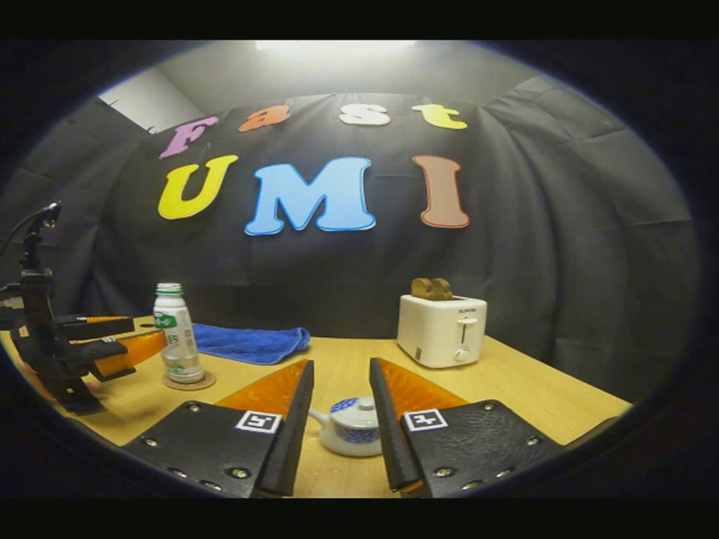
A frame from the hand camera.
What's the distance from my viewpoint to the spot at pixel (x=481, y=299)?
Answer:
about 61.4 centimetres
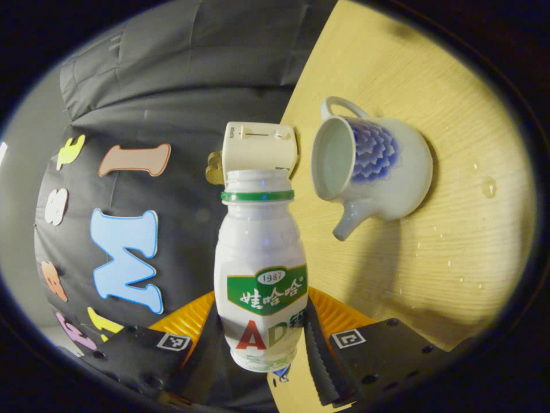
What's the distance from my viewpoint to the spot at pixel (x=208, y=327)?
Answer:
about 7.8 centimetres
